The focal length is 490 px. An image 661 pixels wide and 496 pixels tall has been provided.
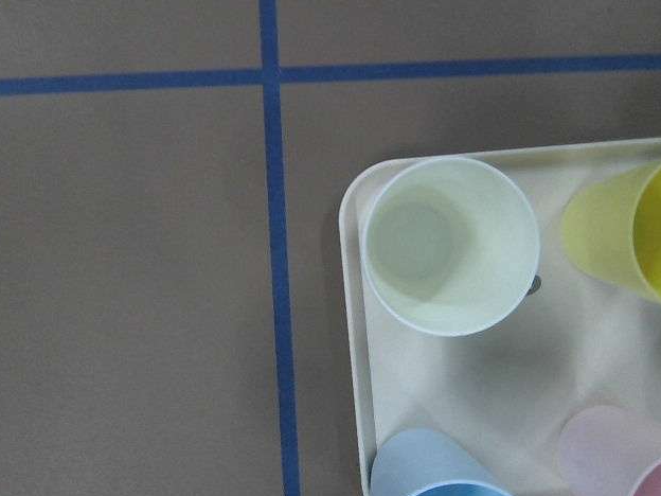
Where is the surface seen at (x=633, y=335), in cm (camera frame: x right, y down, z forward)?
(16.8, 4.9, 27.2)

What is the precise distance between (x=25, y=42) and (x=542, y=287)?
1.008ft

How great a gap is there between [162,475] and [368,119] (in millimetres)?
226

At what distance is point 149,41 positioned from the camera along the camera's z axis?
0.261 meters

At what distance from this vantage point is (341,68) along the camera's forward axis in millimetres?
264

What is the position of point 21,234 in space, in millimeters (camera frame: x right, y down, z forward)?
(-166, -7, 265)

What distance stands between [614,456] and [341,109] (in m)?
0.226

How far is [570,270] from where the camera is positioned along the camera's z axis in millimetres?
269

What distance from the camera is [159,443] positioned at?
27.2 cm

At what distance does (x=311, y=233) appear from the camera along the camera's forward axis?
268mm

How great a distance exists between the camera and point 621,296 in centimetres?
27.1

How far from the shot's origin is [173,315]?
10.57 inches

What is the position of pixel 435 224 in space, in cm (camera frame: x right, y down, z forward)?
(5.7, -1.3, 26.5)

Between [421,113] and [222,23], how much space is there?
11.6 cm

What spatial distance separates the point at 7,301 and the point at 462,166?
0.249 m

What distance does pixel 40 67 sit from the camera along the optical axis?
261 mm

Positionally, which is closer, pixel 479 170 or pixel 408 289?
pixel 479 170

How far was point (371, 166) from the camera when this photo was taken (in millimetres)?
263

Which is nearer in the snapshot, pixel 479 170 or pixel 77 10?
pixel 479 170

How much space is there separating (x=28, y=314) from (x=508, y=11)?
1.008ft

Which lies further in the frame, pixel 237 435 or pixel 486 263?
pixel 237 435
